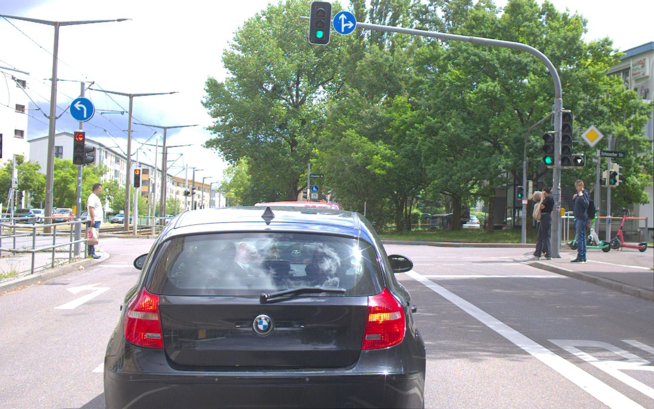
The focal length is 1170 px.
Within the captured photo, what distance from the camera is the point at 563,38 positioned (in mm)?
57181

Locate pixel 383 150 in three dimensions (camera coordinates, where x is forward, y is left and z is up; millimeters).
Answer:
(64480, -3261, 2729)

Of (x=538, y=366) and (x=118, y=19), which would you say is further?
(x=118, y=19)

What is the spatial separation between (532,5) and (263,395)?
54402 mm

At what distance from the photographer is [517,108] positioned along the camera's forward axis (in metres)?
56.3

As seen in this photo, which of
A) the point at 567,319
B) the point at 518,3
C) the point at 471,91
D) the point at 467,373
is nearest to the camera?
the point at 467,373

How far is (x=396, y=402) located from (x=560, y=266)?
19625mm

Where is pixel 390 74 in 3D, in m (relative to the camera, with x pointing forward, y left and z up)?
(69.70, -3.92, 7.46)

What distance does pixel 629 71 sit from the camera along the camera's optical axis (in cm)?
6660

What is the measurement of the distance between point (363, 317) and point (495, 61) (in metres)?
52.2

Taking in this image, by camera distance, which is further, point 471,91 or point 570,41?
point 471,91

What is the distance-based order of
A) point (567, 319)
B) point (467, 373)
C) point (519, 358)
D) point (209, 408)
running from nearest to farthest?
point (209, 408) → point (467, 373) → point (519, 358) → point (567, 319)

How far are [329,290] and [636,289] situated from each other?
14.3m

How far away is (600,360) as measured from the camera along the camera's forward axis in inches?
436

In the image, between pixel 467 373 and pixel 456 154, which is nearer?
pixel 467 373

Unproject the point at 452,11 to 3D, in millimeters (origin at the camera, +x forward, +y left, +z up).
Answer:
(70622, -7757, 11332)

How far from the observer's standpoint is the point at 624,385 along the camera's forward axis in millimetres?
9597

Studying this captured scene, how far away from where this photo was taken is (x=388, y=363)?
5629mm

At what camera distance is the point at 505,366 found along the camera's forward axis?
34.7 ft

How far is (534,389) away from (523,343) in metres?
3.14

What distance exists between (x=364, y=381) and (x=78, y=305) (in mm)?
10998

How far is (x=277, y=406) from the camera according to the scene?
5.58m

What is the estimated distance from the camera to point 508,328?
13822 millimetres
